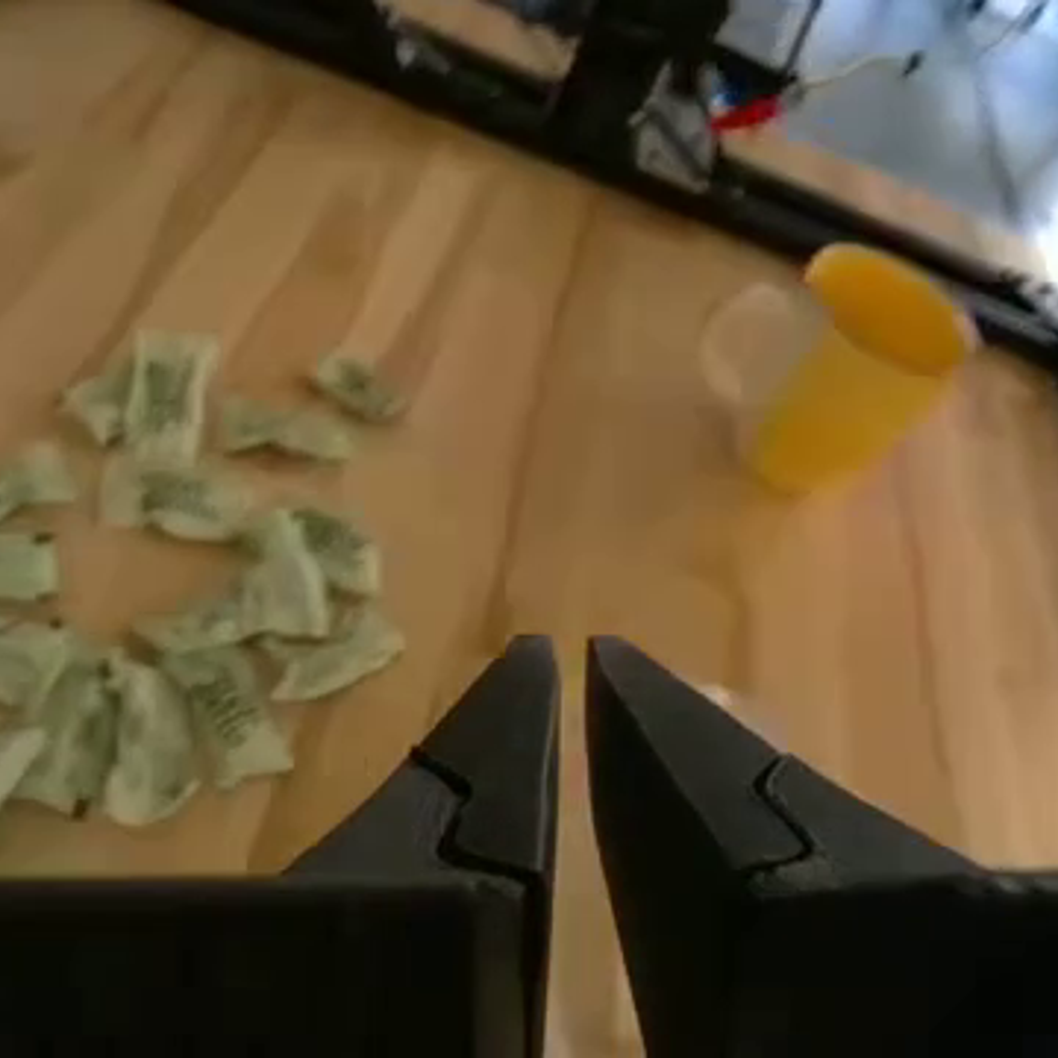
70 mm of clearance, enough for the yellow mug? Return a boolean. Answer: false
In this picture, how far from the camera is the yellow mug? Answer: around 417 mm
